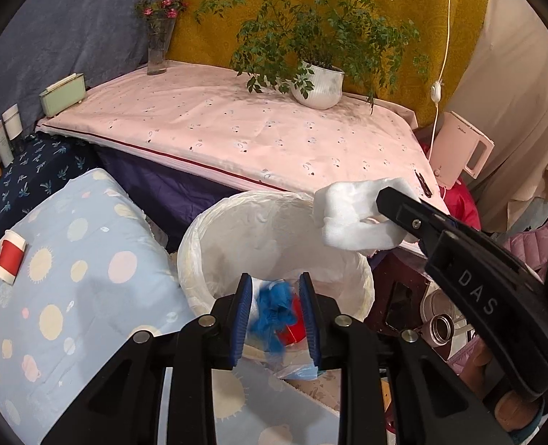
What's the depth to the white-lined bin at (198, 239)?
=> About 27.2 centimetres.
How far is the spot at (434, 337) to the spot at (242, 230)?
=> Around 54.8 centimetres.
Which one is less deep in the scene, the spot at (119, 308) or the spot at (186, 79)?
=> The spot at (119, 308) is closer to the camera.
